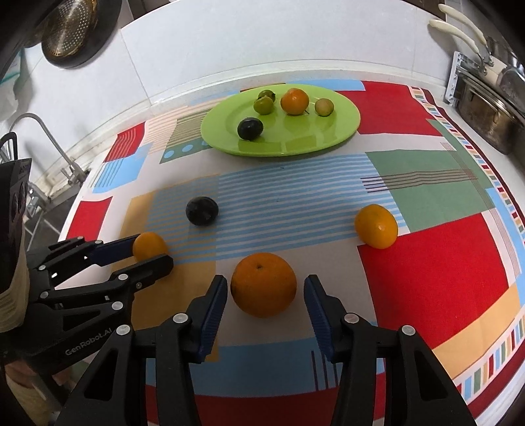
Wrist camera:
In terms of distance from the viewer, the small orange located at <263, 287> is, compared with the green plate located at <287, 135>, closer.
The vertical direction in the picture that takes the small orange located at <263, 287> to the green plate located at <287, 135> is up.
